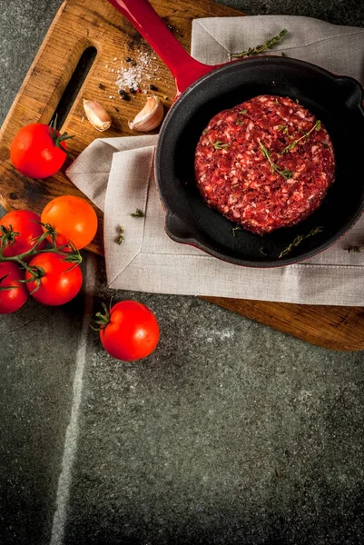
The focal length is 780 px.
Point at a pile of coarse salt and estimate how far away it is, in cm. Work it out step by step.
Location: (136, 72)
Edges: (117, 86), (156, 57)
Size in the image = sqrt((156 - 117)**2 + (86 - 57)**2) = 49 px
Actual size ~ 3.8 cm
Depth = focal length * actual size / size in the image = 780 * 3.8 / 49 = 60.5 cm
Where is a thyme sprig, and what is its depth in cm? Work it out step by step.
Location: (260, 46)
Edges: (231, 58), (286, 33)
Size in the image = sqrt((286 - 231)**2 + (58 - 33)**2) = 60 px
Actual size ~ 4.6 cm
Depth = focal length * actual size / size in the image = 780 * 4.6 / 60 = 59.8 cm
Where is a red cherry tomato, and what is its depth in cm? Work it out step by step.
Location: (38, 150)
Edges: (12, 162), (69, 136)
Size in the image = sqrt((69 - 12)**2 + (162 - 136)**2) = 63 px
Actual size ~ 4.7 cm
Depth = focal length * actual size / size in the image = 780 * 4.7 / 63 = 58.2 cm
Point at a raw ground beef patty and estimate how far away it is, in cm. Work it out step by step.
Location: (264, 163)
Edges: (195, 172), (333, 155)
Size in the image = sqrt((333 - 195)**2 + (172 - 155)**2) = 139 px
Actual size ~ 9.9 cm
Depth = focal length * actual size / size in the image = 780 * 9.9 / 139 = 55.6 cm
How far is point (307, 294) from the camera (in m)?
0.59
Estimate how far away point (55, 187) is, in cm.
61.5
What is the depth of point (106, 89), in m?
0.61
